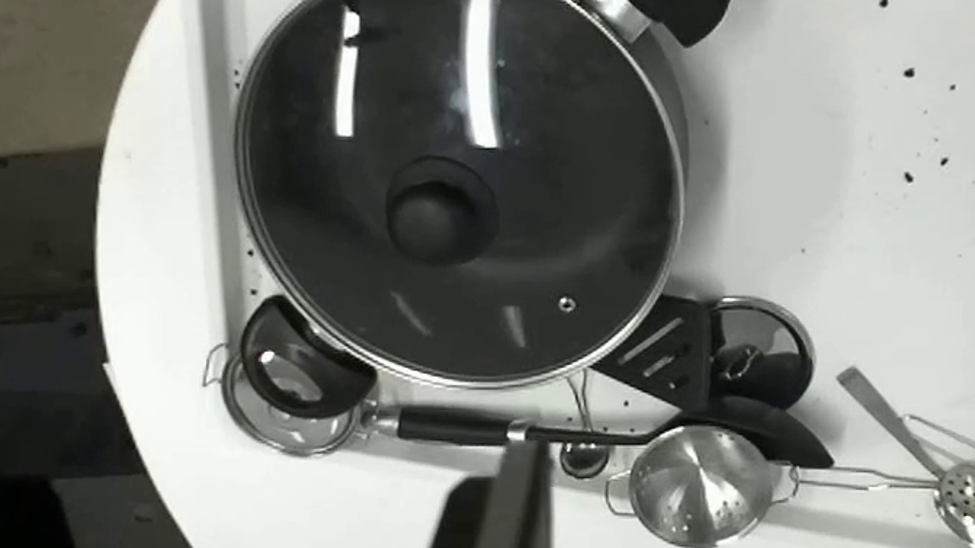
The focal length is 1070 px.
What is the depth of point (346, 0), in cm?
55.7
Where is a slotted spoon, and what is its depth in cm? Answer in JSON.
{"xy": [971, 506], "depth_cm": 70.7}
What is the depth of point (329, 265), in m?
0.651
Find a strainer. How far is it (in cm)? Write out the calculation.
Pixel: (704, 486)
Opposite edges: (649, 443), (751, 530)
Apparent span = sqrt((751 - 649)^2 + (530 - 443)^2) = 134 px
Actual span ≈ 8.7 cm
Distance from the camera = focal length * actual span / apparent span = 1070 * 8.7 / 134 = 69.5 cm
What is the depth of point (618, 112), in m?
0.569
